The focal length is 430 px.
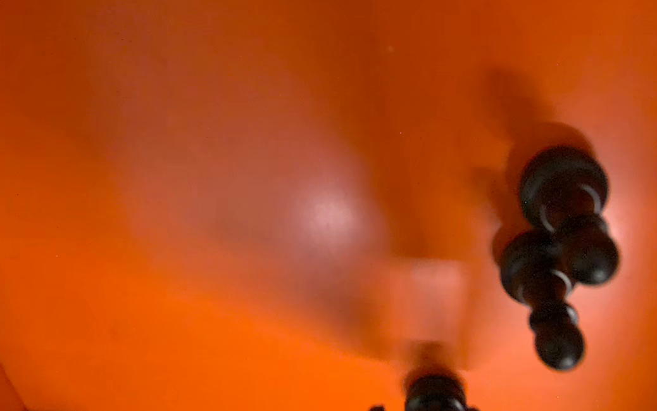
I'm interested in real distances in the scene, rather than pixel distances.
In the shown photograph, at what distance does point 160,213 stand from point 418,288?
0.06 m

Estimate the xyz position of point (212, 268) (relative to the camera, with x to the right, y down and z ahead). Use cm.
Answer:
(-2.4, 1.3, 10.4)

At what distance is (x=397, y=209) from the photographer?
0.09m

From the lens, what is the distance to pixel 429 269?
3.54 inches

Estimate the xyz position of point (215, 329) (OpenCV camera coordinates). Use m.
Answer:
(-0.026, 0.028, 0.114)

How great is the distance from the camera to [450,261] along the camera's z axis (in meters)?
0.09

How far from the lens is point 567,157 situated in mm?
67

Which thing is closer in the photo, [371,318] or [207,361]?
[371,318]

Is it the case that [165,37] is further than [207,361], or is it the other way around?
[207,361]

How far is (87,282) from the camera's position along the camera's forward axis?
0.12 metres

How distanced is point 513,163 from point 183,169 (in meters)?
0.06

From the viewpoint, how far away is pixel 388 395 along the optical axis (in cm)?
11.3

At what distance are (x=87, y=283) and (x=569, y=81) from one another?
11.3 cm

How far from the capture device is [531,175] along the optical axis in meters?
0.07

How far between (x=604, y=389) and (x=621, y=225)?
46 mm

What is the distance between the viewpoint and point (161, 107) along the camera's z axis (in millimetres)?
86

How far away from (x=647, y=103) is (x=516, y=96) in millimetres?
22

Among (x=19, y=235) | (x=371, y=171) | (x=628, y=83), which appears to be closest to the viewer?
(x=628, y=83)

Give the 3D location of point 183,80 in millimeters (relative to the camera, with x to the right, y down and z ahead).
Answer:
(-25, -21, 82)

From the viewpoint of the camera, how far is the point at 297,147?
0.08 metres

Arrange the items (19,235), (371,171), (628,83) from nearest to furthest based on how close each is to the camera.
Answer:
(628,83) → (371,171) → (19,235)

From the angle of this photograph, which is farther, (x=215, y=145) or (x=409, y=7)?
(x=215, y=145)

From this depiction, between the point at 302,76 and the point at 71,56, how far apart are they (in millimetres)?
41
